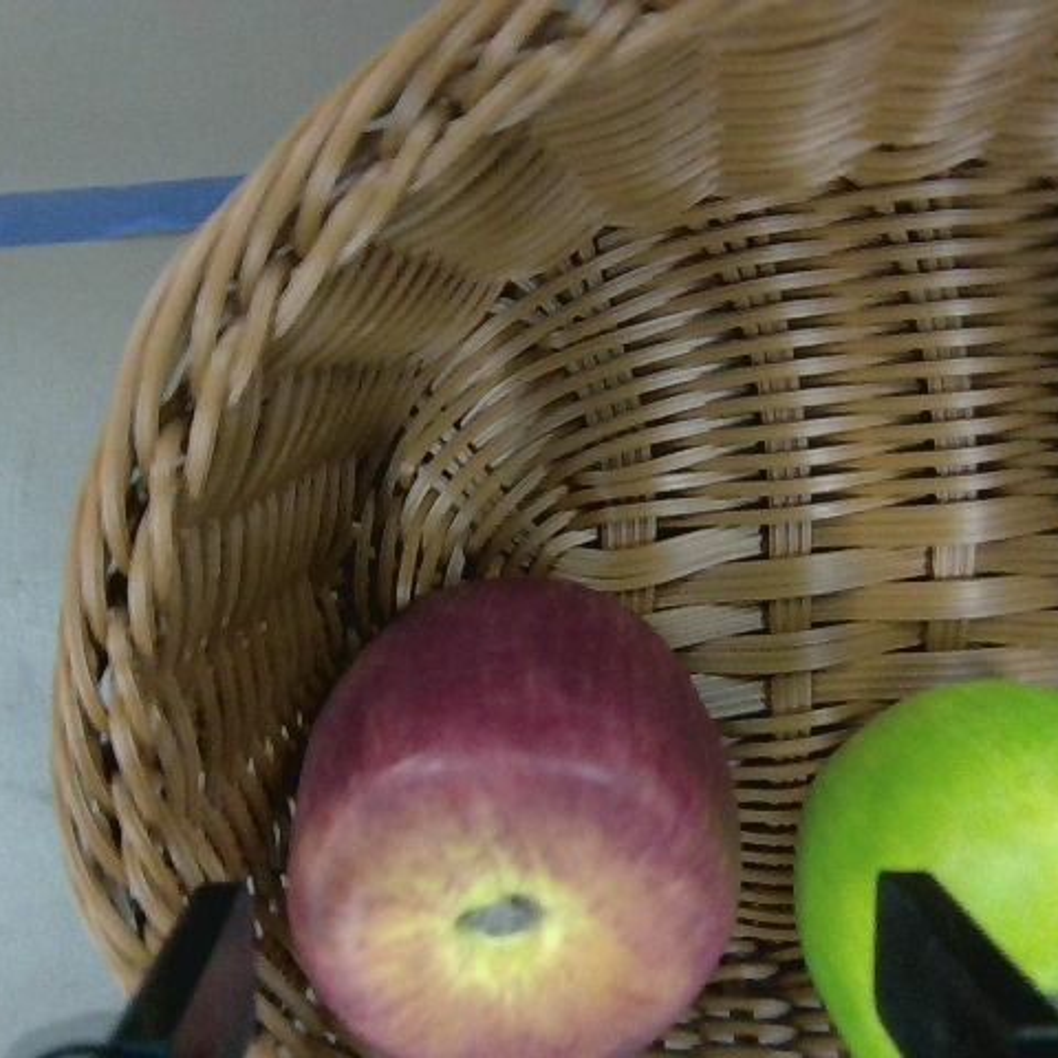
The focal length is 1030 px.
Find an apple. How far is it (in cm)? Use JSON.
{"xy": [516, 838], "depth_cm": 15.3}
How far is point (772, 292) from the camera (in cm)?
20.0
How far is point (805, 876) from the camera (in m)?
0.199
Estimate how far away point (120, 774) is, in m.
0.155
